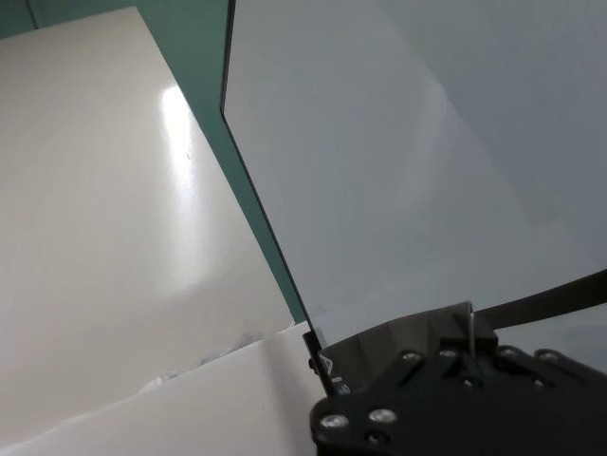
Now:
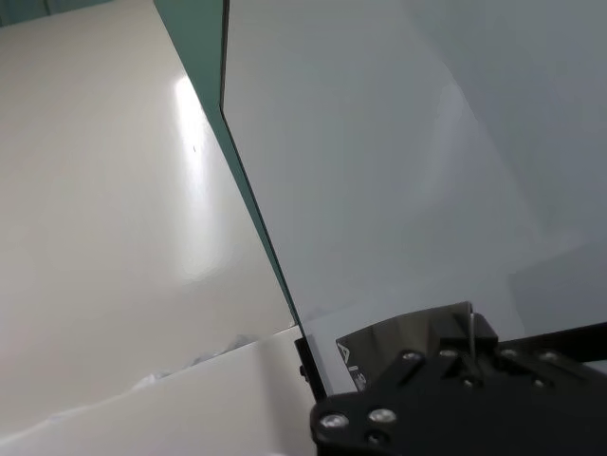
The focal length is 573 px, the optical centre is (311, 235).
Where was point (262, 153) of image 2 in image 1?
[268, 150]
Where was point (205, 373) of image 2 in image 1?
[212, 373]
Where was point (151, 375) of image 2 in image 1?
[158, 378]
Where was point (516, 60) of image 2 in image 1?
[546, 26]
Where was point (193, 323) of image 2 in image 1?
[196, 326]
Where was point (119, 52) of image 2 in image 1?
[108, 64]
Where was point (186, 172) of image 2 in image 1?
[181, 179]
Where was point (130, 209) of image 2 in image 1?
[127, 217]
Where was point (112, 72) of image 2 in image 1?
[102, 84]
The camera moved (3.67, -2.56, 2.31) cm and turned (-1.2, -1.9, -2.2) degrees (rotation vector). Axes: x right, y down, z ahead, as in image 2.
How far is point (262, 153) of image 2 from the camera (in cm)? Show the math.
In image 1: (268, 150)
Lens distortion: small
With the camera's turn undone = (268, 150) rotated by (1.2, 1.9, 2.2) degrees = (290, 137)
Disparity in x = 290 - 262 = 28 px
Pixels from centre = 290 - 311 = -21 px
Depth = (focal length * move right - pixels from centre * move ahead) / disparity = (573 * 3.67 - (-21) * 2.31) / 28 = (2102.91 - (-48.51)) / 28 = 2151.42 / 28 = 76.8 cm
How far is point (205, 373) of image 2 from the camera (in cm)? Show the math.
In image 1: (212, 373)
Lens distortion: small
With the camera's turn undone = (212, 373) rotated by (1.2, 1.9, 2.2) degrees = (227, 356)
Disparity in x = 227 - 205 = 22 px
Pixels from centre = 227 - 311 = -84 px
Depth = (focal length * move right - pixels from centre * move ahead) / disparity = (573 * 3.67 - (-84) * 2.31) / 22 = (2102.91 - (-194.04)) / 22 = 2296.95 / 22 = 104.4 cm
